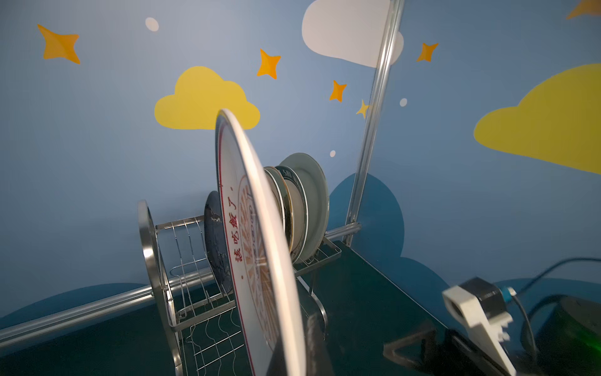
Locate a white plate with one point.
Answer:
(257,247)

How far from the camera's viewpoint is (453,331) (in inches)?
11.02

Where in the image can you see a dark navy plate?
(214, 240)

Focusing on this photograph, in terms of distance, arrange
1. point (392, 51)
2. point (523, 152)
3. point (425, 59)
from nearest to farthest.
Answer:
point (523, 152) < point (425, 59) < point (392, 51)

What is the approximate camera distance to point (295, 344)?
6.5 centimetres

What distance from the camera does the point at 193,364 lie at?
49.9 centimetres

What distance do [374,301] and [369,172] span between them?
455 millimetres

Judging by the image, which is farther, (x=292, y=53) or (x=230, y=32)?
(x=292, y=53)

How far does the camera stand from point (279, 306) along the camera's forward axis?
0.068 metres

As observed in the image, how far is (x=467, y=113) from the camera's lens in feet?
1.937

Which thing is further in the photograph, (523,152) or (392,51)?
(392,51)

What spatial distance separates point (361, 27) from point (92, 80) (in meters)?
0.697

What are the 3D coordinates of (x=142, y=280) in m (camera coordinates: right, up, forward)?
(-0.448, -0.212, 0.611)

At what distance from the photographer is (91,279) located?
540 mm

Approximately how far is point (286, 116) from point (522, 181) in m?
0.638

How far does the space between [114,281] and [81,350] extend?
0.147m

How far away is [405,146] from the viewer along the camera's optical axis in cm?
73.5

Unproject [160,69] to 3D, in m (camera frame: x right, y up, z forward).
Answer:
(-0.288, 0.263, 0.444)

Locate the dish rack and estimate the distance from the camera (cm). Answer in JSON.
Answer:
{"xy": [152, 254], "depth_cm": 28.7}

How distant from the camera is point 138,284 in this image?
0.609m
